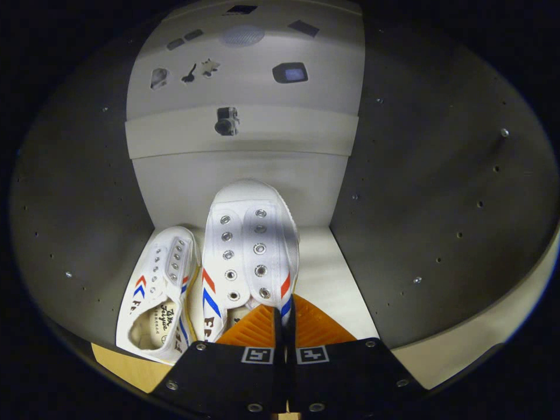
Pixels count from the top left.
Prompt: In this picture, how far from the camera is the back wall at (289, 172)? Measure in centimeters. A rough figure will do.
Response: 28 cm

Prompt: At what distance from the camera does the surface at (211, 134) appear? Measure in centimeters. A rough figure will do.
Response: 23 cm

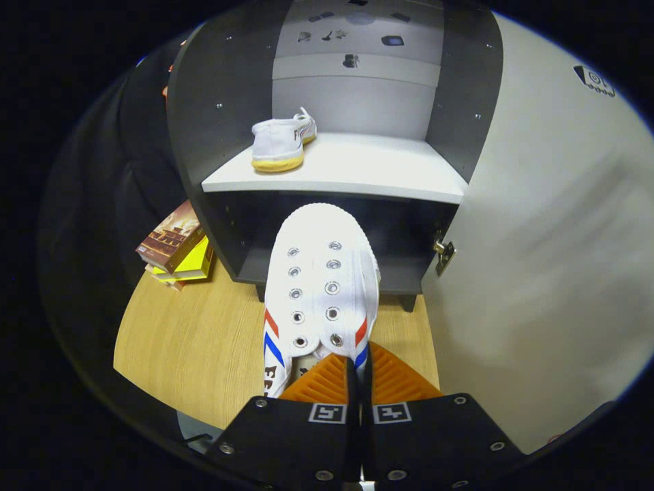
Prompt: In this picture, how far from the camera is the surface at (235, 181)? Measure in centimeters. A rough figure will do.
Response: 24 cm

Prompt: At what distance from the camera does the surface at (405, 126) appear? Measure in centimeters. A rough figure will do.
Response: 38 cm

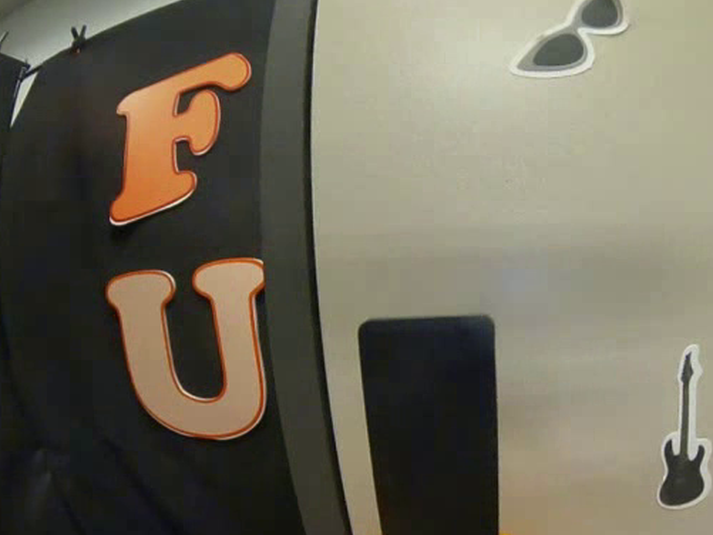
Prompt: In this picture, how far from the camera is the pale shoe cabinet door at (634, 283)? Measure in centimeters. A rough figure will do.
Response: 12 cm

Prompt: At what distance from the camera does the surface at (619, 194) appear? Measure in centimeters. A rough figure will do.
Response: 13 cm

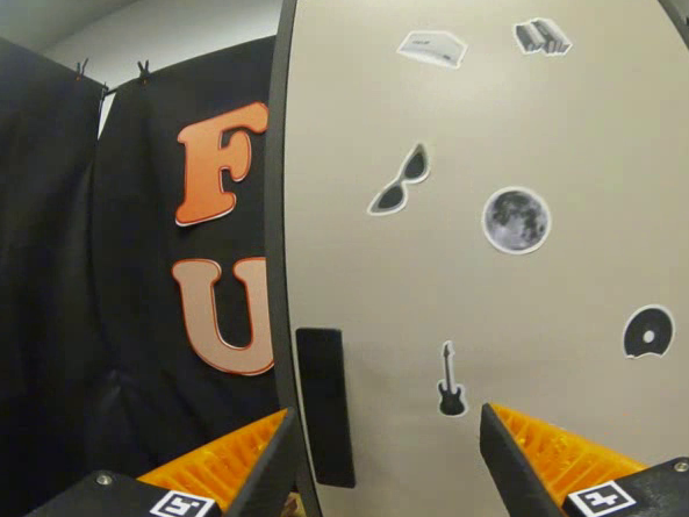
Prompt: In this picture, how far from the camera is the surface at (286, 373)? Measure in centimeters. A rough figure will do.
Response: 28 cm

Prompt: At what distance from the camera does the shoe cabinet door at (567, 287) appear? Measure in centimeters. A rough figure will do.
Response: 21 cm

